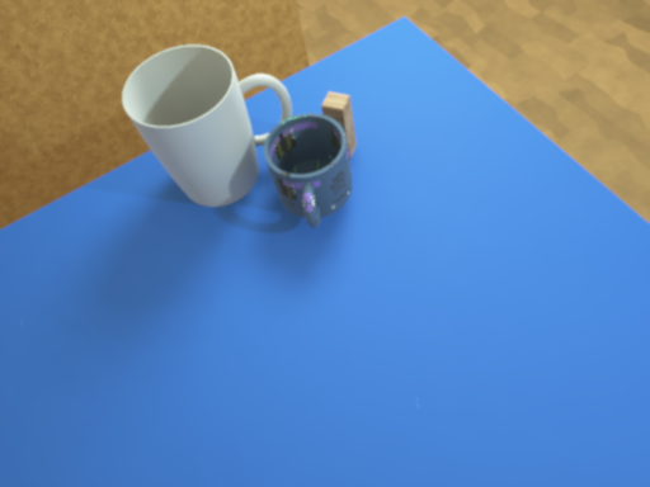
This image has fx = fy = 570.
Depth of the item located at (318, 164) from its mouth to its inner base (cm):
6.0
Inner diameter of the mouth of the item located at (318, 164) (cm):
6.7
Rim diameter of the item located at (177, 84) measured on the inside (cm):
9.4
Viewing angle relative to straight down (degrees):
32
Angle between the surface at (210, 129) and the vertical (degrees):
1
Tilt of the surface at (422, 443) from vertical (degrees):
90
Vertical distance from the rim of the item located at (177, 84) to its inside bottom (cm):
12.0
